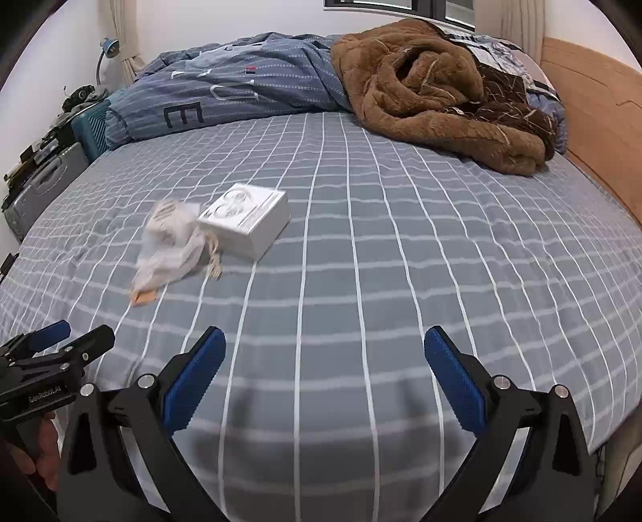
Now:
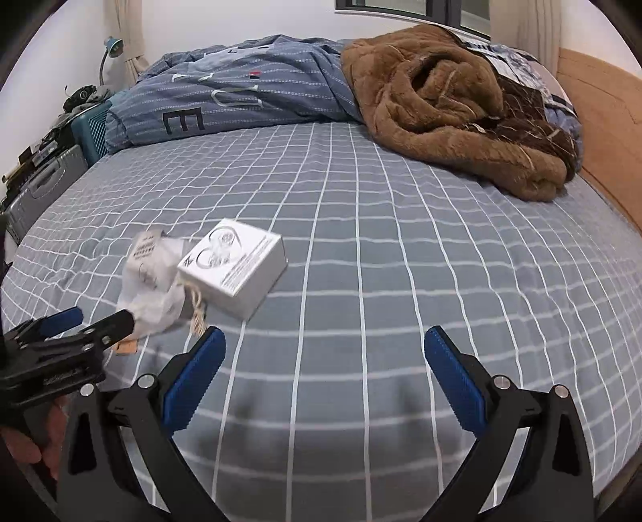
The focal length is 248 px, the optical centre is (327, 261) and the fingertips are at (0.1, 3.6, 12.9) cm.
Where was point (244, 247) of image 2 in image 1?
[255, 201]
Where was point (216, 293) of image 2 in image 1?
[232, 237]
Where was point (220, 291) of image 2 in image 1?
[236, 232]
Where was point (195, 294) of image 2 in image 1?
[212, 242]
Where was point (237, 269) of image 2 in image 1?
[250, 216]
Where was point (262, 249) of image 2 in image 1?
[270, 201]
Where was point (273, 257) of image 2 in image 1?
[280, 209]
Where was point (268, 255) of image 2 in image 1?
[276, 204]
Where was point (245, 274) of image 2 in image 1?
[258, 218]
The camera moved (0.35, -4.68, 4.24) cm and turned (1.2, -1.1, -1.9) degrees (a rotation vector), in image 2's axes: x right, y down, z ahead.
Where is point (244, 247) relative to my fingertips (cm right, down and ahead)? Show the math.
Same point in image 1: (255, 201)
Lens distortion: too large to triangulate
Estimated depth ≈ 20.1 cm
Right of the camera ≈ -6.9 cm
Down from the camera ≈ -1.2 cm
From the fingertips = (right, down, depth) - fingertips = (-6.9, -1.2, 20.1) - (0.1, 3.6, 12.9) = (-7.0, -4.8, 7.2) cm
Between the fingers? no
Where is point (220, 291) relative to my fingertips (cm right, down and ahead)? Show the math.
Same point in image 1: (236, 232)
Lens distortion: too large to triangulate
Estimated depth ≈ 17.5 cm
Right of the camera ≈ -8.1 cm
Down from the camera ≈ 2.2 cm
From the fingertips = (right, down, depth) - fingertips = (-8.1, 2.2, 17.5) - (0.1, 3.6, 12.9) = (-8.2, -1.4, 4.6) cm
Between the fingers? no
